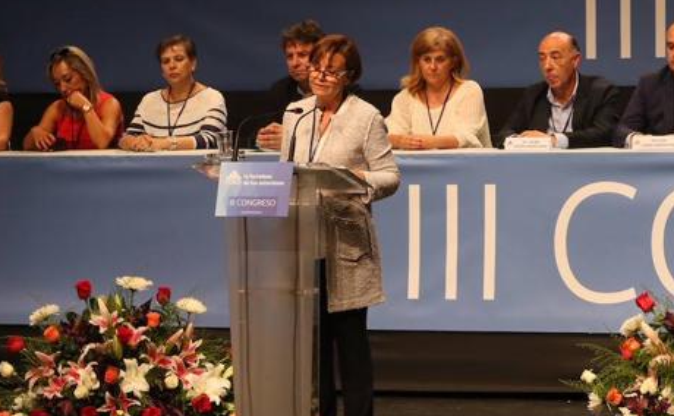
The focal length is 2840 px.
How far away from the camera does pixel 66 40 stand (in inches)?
589

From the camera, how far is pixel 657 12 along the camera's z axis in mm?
13707

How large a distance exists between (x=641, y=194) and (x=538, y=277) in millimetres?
536

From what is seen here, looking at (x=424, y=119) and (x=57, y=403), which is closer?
(x=57, y=403)

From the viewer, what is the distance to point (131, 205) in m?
11.9

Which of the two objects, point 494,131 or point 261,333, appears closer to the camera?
point 261,333

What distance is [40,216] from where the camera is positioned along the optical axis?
1204 cm

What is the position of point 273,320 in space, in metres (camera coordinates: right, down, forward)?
(-0.19, 0.33, 8.43)

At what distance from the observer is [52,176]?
1203cm

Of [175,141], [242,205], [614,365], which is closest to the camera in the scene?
[242,205]

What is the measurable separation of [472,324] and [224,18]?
11.8 feet

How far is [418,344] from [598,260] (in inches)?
34.7

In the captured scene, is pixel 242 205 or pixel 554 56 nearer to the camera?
pixel 242 205

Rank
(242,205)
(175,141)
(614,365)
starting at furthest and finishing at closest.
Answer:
(175,141) > (614,365) > (242,205)

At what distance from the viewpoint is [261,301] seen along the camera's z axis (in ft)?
27.7

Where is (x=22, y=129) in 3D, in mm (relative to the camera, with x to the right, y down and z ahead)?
(-1641, -409, 14815)

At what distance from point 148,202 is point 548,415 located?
6.55ft

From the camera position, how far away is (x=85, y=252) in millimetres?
11988

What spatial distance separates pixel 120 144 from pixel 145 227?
81 cm

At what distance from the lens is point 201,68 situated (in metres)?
14.8

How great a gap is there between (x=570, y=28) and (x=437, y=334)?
280 centimetres

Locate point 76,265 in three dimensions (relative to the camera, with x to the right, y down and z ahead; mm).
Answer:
(-1100, 245, 12002)

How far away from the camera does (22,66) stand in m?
15.0
